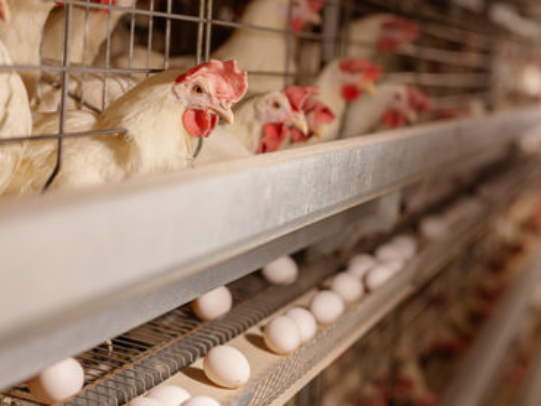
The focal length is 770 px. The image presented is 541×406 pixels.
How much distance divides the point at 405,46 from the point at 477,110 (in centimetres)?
70

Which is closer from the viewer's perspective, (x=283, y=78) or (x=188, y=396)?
(x=188, y=396)

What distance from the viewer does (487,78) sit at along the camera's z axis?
3.83 metres

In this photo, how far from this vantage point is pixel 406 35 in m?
2.27

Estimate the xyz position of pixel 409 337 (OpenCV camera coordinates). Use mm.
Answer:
(550, 534, 3043)

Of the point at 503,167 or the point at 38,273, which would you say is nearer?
the point at 38,273

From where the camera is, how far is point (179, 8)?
196cm

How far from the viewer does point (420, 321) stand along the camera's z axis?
3168mm

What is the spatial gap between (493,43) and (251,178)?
3214 millimetres

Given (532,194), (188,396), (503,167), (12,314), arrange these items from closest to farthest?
(12,314)
(188,396)
(503,167)
(532,194)

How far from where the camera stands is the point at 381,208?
1524 millimetres

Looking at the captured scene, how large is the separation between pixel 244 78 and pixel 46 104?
1.23 ft

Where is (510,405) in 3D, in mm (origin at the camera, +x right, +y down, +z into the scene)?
(1056, 891, 3398)

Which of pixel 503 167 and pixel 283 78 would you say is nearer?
pixel 283 78

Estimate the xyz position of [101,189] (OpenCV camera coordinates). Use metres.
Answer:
(-0.12, -0.01, 0.56)

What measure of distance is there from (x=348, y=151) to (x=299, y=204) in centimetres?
18

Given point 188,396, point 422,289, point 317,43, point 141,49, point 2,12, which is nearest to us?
point 2,12

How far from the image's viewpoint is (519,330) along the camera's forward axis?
3.79 metres

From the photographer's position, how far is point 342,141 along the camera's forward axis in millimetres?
1075

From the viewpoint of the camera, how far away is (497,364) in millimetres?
2890

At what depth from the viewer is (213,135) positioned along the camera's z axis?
1263 millimetres

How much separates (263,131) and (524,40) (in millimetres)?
4580

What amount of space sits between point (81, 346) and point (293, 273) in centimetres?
100
